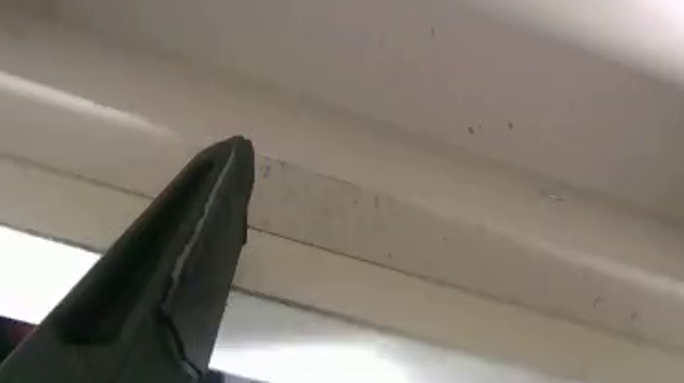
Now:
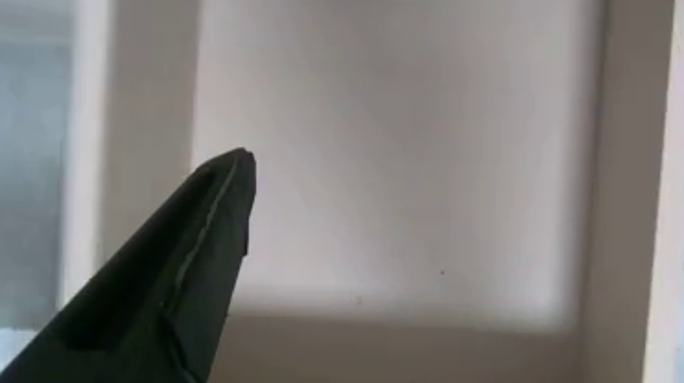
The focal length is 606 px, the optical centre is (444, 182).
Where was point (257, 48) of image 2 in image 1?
out of view
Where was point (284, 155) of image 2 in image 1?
out of view
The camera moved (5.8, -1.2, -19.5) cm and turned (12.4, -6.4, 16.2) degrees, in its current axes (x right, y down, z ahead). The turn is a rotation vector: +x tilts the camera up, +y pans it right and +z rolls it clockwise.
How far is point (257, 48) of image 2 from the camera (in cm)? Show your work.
Same point in image 1: out of view, so can't triangulate
Depth by eye ≈ 46.1 cm
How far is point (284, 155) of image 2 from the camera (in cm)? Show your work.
Same point in image 1: out of view, so can't triangulate
Depth by eye ≈ 46.9 cm
